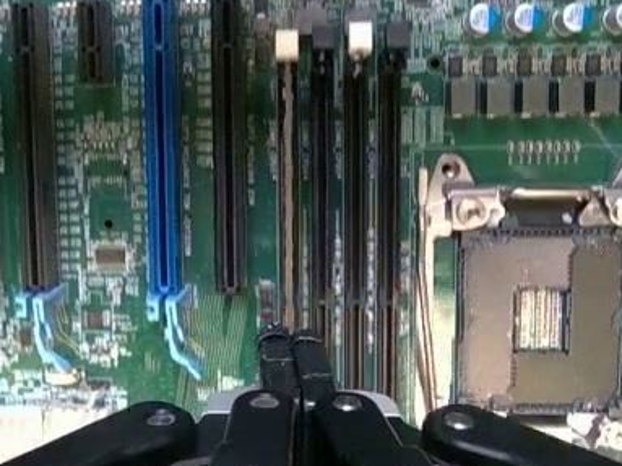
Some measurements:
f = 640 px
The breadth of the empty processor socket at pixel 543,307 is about 1.9 inches.
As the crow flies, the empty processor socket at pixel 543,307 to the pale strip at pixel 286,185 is 3.5 inches.
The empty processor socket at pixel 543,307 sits 7.7 inches from the camera.
